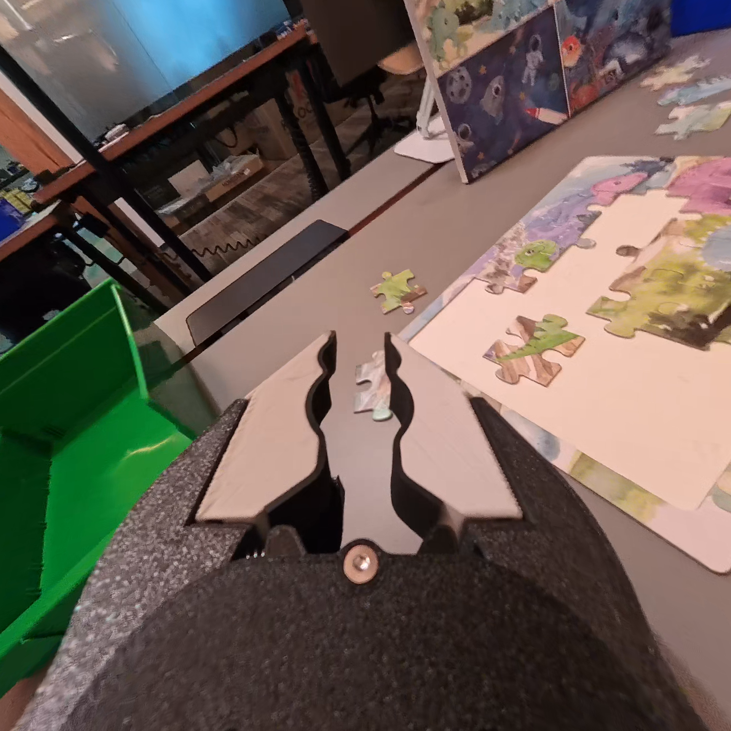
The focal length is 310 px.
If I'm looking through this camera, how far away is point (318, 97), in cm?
163.5 centimeters from the camera.
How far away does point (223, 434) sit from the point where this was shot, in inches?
3.2 inches.
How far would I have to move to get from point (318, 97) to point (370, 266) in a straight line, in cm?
Looks like 185.4 centimeters.
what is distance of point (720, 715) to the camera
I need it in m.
About 0.105 meters from the camera.
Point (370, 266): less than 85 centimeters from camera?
yes
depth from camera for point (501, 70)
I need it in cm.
About 33.7 centimeters.
